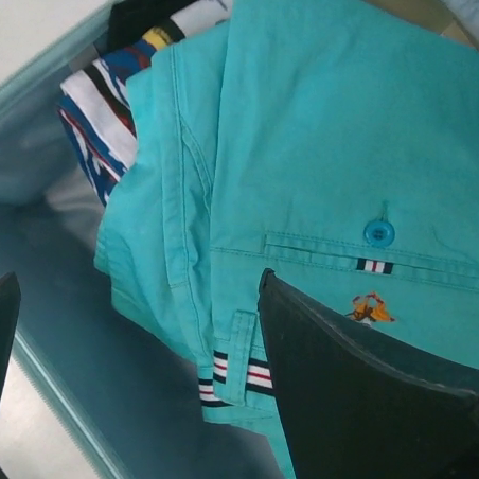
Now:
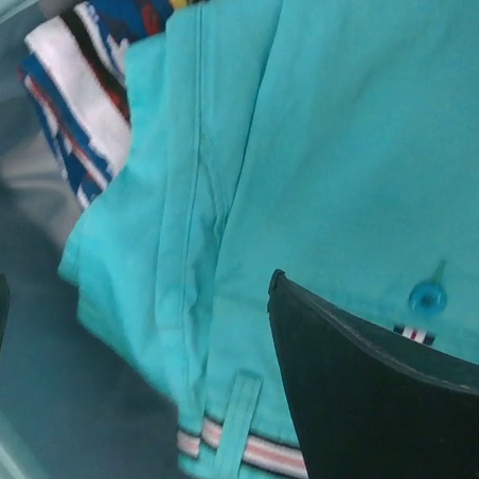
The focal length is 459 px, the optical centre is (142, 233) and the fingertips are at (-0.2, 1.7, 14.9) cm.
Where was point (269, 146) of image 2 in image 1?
[233, 130]
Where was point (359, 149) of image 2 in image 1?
[301, 124]
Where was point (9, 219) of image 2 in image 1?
[55, 234]
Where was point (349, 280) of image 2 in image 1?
[313, 225]
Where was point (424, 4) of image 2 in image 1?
[331, 23]
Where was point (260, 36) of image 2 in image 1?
[215, 56]
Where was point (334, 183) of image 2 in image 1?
[287, 151]
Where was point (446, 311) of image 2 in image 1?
[396, 241]
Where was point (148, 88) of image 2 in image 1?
[144, 102]
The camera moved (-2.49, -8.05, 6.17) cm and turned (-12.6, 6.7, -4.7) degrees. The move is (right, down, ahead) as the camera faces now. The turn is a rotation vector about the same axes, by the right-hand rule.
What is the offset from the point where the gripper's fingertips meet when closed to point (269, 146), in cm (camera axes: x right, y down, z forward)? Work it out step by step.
Same point in image 1: (233, 130)
Lens distortion: small
Corrected for the turn = (233, 130) rotated by (12.6, -6.7, 4.7) degrees = (196, 26)
Parallax in y = 26 − 146 = -120 px
Pixels from centre = 26 − 233 = -207 px
Depth = (focal length × move down − pixels from centre × move ahead) ÷ parallax = (459 × (-8.05) − (-207) × 6.17) ÷ (-120) = (-3694.95 − (-1277.19)) ÷ (-120) = -2417.76 ÷ (-120) = 20.1 cm
Right of the camera = (x − centre x) × depth ÷ focal length = (269 − 142) × 20.1 ÷ 459 = 5.6 cm
Down from the camera = (y − centre y) × depth ÷ focal length = (146 − 233) × 20.1 ÷ 459 = -3.8 cm
From the fingertips = (right, down, depth) − fingertips = (5.6, -3.8, 20.1) − (-0.2, 1.7, 14.9) = (5.8, -5.5, 5.2) cm
Between the fingers? no
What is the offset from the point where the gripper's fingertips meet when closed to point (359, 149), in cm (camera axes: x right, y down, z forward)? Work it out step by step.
Same point in image 1: (301, 124)
Lens distortion: small
Corrected for the turn = (301, 124) rotated by (12.6, -6.7, 4.7) degrees = (265, 28)
Parallax in y = 28 − 149 = -121 px
Pixels from centre = 28 − 233 = -205 px
Depth = (focal length × move down − pixels from centre × move ahead) ÷ parallax = (459 × (-8.05) − (-205) × 6.17) ÷ (-121) = (-3694.95 − (-1264.85)) ÷ (-121) = -2430.1 ÷ (-121) = 20.1 cm
Right of the camera = (x − centre x) × depth ÷ focal length = (359 − 142) × 20.1 ÷ 459 = 9.5 cm
Down from the camera = (y − centre y) × depth ÷ focal length = (149 − 233) × 20.1 ÷ 459 = -3.7 cm
From the fingertips = (right, down, depth) − fingertips = (9.5, -3.7, 20.1) − (-0.2, 1.7, 14.9) = (9.7, -5.4, 5.2) cm
Between the fingers? no
